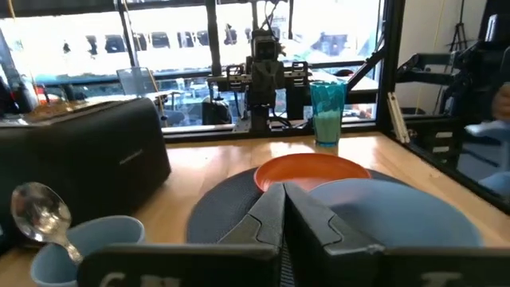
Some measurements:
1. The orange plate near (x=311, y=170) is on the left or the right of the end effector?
right
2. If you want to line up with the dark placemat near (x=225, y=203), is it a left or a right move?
left
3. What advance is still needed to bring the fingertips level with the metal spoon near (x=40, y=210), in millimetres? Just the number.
77
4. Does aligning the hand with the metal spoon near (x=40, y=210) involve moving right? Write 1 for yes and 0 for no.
0
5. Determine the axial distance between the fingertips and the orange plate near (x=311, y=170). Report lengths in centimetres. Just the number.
37.5
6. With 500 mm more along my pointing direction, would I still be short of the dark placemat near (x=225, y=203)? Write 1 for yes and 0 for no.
0
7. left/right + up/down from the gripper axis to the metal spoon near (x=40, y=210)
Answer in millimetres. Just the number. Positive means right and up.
(-185, -63)
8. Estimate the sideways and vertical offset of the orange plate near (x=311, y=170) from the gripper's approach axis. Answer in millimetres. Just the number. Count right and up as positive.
(97, -167)
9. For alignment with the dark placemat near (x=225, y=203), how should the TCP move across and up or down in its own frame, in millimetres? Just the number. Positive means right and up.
(-63, -179)
